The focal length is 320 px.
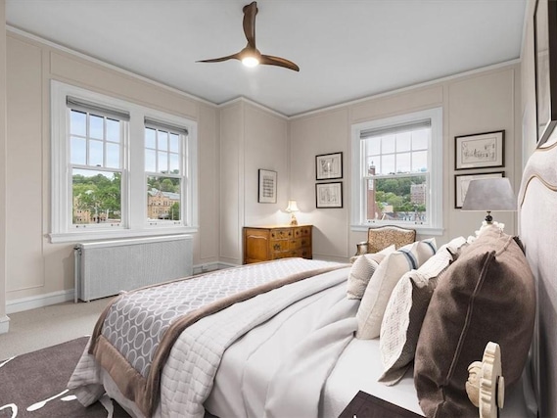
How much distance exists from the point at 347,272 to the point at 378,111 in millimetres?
3490

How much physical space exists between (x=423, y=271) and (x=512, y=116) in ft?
12.2

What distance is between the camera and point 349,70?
13.6ft

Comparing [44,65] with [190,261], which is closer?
[44,65]

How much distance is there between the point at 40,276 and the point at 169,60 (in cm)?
285

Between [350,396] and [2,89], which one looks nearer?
[350,396]

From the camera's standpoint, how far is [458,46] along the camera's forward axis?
11.7 ft

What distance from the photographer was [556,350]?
0.69 meters

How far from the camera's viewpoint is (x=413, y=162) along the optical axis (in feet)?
15.7

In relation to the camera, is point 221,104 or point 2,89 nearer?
point 2,89

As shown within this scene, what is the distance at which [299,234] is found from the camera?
5.42 meters

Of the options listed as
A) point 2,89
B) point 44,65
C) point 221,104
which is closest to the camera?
point 2,89

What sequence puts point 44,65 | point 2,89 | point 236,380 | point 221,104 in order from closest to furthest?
point 236,380 → point 2,89 → point 44,65 → point 221,104

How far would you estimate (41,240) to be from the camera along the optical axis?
3.41 meters

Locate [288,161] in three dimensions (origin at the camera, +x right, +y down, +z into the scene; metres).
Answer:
(0.18, -0.90, 6.02)

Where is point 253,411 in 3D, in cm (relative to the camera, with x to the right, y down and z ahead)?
(-9, 68, 108)

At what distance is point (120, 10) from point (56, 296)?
9.96 ft

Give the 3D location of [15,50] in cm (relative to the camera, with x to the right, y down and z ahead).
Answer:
(-268, -162, 322)

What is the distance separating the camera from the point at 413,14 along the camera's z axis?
9.75ft

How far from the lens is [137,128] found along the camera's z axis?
4.28 meters

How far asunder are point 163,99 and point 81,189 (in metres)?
1.72

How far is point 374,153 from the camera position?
5.15 metres

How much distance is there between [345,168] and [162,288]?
4.00 meters
